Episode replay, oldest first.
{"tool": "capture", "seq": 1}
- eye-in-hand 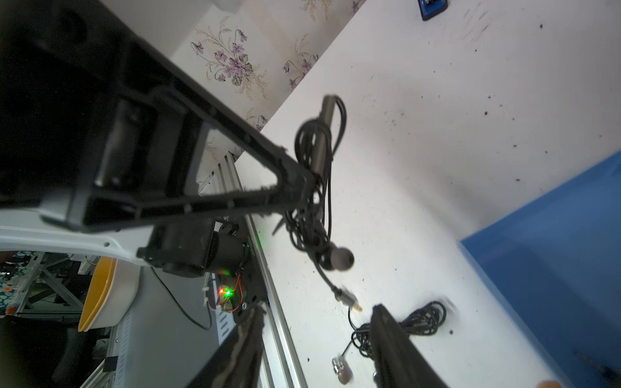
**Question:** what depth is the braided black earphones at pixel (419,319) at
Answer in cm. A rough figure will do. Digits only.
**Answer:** 20

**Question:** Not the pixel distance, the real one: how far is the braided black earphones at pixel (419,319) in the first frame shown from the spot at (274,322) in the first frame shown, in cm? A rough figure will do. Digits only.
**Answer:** 20

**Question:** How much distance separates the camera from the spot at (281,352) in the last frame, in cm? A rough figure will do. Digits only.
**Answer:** 29

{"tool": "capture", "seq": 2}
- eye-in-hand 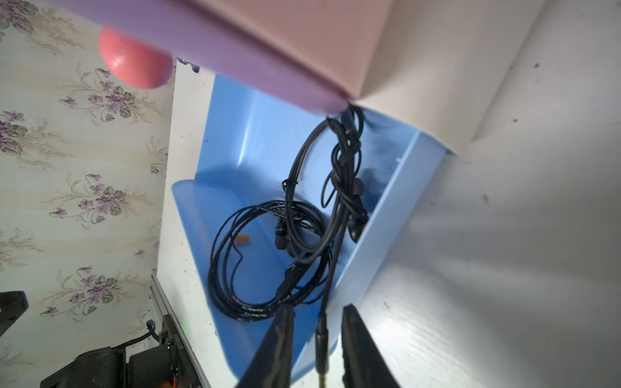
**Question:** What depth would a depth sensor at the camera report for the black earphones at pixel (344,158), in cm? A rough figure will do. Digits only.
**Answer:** 11

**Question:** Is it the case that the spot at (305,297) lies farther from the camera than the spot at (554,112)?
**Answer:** yes

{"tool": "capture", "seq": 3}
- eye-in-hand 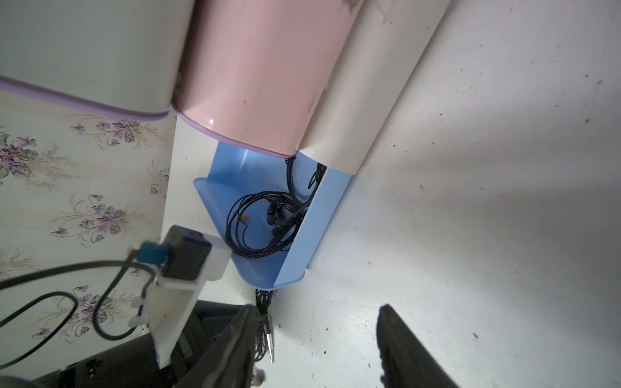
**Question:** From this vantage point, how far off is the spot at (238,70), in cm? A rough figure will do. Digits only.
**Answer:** 10

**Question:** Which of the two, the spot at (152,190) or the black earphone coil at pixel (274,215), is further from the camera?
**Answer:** spot at (152,190)

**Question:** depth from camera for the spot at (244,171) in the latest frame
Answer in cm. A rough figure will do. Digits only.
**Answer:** 33

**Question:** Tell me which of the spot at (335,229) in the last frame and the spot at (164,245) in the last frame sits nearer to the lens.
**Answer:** spot at (164,245) in the last frame

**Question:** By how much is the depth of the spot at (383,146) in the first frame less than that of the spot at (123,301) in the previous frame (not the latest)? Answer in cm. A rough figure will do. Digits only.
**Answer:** 26

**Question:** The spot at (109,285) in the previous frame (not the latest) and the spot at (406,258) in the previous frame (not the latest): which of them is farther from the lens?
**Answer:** spot at (109,285) in the previous frame (not the latest)

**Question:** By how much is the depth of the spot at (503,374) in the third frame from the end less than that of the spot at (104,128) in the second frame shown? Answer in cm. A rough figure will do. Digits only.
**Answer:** 35

